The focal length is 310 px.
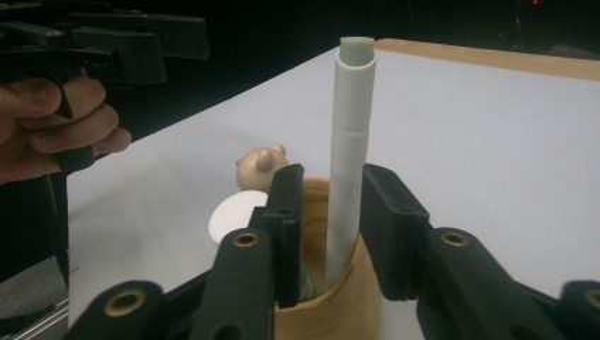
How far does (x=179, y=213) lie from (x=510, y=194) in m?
0.277

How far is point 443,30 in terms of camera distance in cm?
129.1

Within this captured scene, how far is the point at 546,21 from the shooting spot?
5.537 feet

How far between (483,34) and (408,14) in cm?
33.3

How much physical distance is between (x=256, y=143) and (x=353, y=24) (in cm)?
114.5

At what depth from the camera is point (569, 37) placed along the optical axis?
161.3cm

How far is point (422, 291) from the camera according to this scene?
2.87 inches

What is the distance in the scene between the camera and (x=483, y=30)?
131.4 centimetres

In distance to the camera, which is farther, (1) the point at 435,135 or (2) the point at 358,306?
(1) the point at 435,135

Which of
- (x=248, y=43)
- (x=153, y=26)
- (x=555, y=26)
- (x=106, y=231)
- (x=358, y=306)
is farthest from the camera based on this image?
(x=555, y=26)

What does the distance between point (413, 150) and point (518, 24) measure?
1.904 metres

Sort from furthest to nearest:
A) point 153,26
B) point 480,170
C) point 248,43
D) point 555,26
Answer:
point 555,26
point 248,43
point 480,170
point 153,26

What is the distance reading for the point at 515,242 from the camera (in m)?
0.193

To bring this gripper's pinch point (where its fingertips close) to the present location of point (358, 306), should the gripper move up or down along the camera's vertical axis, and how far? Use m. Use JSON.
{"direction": "down", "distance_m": 0.050}

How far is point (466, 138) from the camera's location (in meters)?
0.287

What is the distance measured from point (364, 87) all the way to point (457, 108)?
0.299m

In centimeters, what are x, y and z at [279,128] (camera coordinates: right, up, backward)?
(-2.5, 5.2, -38.2)

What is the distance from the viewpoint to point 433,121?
0.321 meters

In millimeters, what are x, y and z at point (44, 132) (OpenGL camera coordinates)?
(-168, 25, -201)

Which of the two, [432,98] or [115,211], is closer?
[115,211]

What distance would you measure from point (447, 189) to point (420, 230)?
0.624 feet

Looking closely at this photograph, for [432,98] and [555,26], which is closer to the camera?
[432,98]

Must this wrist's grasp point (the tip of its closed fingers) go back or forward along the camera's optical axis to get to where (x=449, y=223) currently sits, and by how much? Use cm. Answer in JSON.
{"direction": "forward", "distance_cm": 10.3}

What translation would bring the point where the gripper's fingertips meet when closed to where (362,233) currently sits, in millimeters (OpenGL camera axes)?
(10, -13, 19)

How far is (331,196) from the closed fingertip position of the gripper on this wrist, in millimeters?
17

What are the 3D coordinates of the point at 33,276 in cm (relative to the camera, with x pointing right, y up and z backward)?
(-95.1, -38.1, -108.9)

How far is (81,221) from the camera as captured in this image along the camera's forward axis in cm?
31.3
